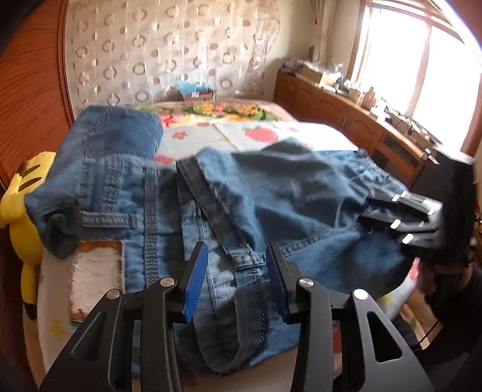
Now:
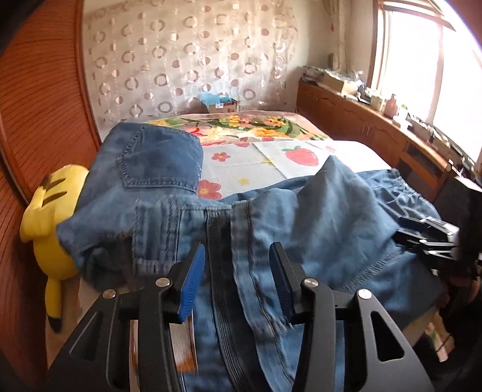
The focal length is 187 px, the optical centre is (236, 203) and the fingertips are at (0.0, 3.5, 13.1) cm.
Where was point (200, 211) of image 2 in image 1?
[140, 169]
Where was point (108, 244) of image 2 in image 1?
[65, 208]
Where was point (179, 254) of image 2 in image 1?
[118, 206]
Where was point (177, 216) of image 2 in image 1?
[117, 171]
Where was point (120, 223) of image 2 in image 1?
[76, 189]
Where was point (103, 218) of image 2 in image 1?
[63, 186]
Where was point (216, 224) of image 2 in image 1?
[155, 182]
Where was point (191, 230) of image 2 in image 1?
[131, 185]
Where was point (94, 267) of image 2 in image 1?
[52, 231]
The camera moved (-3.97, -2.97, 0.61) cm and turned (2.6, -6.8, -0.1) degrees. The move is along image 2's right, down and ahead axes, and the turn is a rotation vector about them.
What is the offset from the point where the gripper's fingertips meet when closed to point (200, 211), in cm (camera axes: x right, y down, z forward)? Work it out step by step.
Match in image 1: (140, 169)
Lens distortion: too large to triangulate
Depth by eye ≈ 16.1 cm
Right of the camera = (x - centre x) · depth / focal length = (200 - 236) · 16.1 / 187 = -3.1 cm
Down from the camera = (y - centre y) · depth / focal length = (211 - 203) · 16.1 / 187 = 0.7 cm
From the fingertips = (right, down, depth) - fingertips = (-3.1, 0.7, 16.1) - (0.0, 3.5, 13.1) = (-3.1, -2.8, 3.0) cm
Is that point where the fingertips would close? no
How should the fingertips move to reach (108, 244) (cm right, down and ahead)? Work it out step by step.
Match in image 1: (65, 208)
Lens distortion: too large to triangulate
Depth by eye ≈ 16.1 cm
Right of the camera ≈ -13.7 cm
Down from the camera ≈ 4.4 cm
From the fingertips = (right, down, depth) - fingertips = (-13.7, 4.4, 16.1) - (0.0, 3.5, 13.1) = (-13.7, 0.9, 3.0) cm
Is that point where the fingertips would close? no
